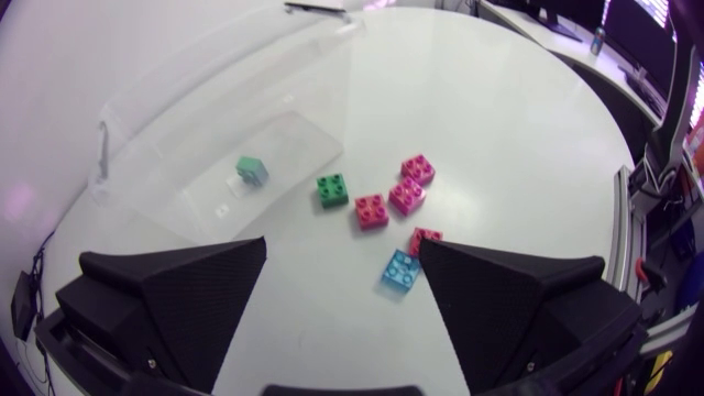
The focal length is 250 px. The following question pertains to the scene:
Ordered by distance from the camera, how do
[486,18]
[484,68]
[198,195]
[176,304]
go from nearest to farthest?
1. [176,304]
2. [198,195]
3. [484,68]
4. [486,18]

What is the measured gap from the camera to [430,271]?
9.5 cm

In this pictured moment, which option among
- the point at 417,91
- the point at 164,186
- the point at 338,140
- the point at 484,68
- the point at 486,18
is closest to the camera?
the point at 164,186

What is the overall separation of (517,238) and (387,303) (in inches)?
7.05

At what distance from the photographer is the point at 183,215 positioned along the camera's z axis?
0.657 ft

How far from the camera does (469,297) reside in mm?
65

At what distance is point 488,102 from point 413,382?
45.0 cm

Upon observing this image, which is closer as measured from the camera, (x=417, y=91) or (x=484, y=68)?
(x=417, y=91)

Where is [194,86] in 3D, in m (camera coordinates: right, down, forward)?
(-0.192, -0.121, 0.268)

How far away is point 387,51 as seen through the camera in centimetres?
51.3

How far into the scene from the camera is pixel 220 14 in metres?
0.450

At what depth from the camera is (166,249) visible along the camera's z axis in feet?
0.898

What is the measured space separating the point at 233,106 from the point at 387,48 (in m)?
0.478

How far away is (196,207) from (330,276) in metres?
0.153

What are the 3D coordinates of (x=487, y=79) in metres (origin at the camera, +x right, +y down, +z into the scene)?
(0.312, -0.213, 0.436)

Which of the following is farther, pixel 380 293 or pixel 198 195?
pixel 380 293

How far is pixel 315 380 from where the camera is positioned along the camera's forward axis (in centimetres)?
18.4

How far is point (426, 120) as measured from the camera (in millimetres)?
369

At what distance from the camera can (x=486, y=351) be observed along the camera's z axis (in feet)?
0.165

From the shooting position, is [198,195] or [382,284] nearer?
[198,195]

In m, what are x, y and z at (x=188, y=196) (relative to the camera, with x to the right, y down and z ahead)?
(-0.136, 0.015, 0.193)

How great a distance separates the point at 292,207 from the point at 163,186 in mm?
163

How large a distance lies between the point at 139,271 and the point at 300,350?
0.723 ft
